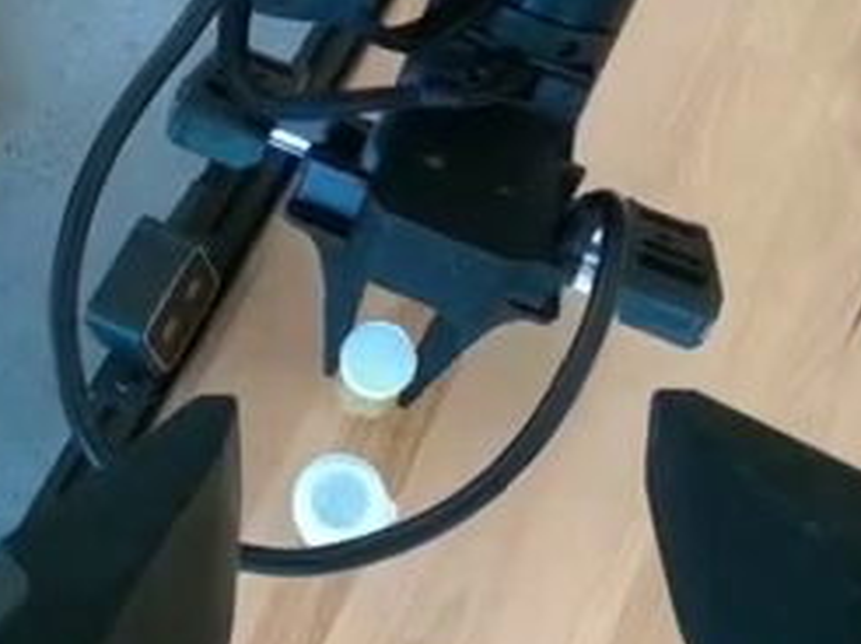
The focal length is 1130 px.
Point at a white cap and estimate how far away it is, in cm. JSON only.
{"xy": [344, 505], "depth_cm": 37.6}
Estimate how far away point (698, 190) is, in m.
0.479
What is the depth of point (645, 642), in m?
0.416
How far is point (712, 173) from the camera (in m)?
0.481
